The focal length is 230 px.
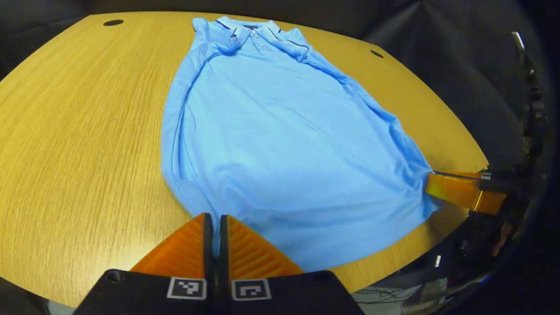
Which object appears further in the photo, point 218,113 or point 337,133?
point 337,133

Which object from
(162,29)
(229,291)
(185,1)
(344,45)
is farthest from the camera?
(344,45)

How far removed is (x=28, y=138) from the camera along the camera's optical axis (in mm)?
123

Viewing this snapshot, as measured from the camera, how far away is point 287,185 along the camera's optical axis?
20.7 centimetres

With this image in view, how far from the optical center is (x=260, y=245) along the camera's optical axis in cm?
11.6

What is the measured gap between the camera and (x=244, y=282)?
7.6 centimetres

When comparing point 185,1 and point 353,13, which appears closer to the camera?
point 185,1

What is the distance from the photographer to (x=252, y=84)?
0.971 ft

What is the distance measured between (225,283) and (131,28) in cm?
55.7

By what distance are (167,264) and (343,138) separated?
0.243 meters

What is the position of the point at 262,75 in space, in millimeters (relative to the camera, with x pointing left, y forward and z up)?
(23, 319, 141)

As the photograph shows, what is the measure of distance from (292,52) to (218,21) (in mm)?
230

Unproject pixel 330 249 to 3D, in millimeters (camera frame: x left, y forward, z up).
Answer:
(-49, 181, -92)

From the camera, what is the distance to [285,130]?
0.253 meters

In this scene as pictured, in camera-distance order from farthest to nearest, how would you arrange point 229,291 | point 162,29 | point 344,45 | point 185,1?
1. point 344,45
2. point 185,1
3. point 162,29
4. point 229,291

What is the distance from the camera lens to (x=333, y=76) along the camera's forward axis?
38.0 centimetres

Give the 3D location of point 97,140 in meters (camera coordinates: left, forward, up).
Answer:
(0.176, 0.166, 0.014)

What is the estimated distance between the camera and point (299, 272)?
94mm

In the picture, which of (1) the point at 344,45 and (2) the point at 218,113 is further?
(1) the point at 344,45

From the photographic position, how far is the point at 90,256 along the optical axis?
0.348 feet

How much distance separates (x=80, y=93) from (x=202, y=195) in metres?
0.226

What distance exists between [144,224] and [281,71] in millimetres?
314

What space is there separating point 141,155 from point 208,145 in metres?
0.067
